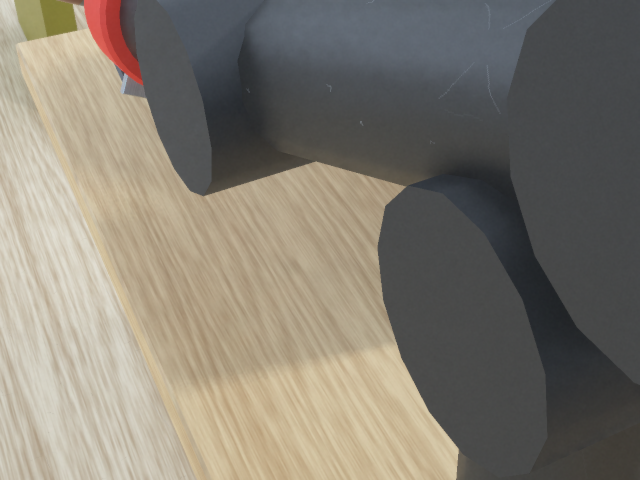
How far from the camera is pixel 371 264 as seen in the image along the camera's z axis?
1.999 feet

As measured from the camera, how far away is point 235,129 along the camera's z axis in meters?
0.38

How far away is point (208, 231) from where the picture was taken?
0.64m

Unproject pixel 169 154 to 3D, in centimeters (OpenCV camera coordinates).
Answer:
(-6.3, -3.6, 43.8)

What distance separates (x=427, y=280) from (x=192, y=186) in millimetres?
164

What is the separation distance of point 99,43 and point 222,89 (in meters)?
0.19

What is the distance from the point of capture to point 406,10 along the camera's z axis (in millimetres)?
294

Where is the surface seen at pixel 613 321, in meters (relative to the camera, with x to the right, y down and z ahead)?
(0.058, 0.016, 0.208)

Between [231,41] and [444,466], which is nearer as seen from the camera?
[231,41]

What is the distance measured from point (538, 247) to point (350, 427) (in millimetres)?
303

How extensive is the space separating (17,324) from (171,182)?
3.859 feet

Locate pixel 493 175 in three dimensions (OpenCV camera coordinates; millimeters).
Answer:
(42, -16, 255)

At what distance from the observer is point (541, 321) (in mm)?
239

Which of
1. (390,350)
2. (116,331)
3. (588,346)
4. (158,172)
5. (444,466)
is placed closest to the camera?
(588,346)

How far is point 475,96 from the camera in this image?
250mm

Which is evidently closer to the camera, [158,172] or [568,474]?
[568,474]

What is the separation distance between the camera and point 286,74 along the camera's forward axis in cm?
34.1

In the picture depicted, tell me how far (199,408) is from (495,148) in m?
0.31

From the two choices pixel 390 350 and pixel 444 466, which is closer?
pixel 444 466

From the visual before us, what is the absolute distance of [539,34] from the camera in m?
0.20

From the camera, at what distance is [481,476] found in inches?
12.55

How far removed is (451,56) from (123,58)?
297 mm

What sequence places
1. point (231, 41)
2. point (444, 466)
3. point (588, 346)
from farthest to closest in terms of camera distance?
point (444, 466) → point (231, 41) → point (588, 346)
